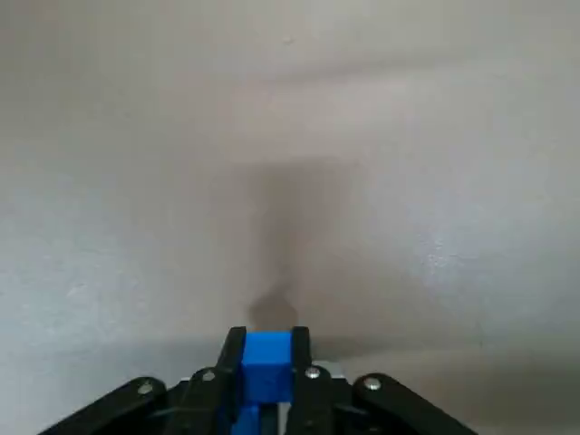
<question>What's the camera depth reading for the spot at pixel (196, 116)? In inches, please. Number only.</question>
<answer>5.4</answer>
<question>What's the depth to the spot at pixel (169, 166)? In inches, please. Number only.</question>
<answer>5.6</answer>
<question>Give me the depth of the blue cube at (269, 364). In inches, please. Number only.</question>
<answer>4.9</answer>
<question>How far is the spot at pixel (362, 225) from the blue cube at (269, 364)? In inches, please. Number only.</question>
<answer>2.6</answer>
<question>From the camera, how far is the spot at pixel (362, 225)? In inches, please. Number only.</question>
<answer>5.9</answer>
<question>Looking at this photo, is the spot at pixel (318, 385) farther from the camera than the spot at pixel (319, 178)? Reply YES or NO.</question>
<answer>NO</answer>
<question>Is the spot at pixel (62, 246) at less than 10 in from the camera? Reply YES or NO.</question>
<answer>YES</answer>
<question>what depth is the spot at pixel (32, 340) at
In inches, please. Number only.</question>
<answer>6.6</answer>
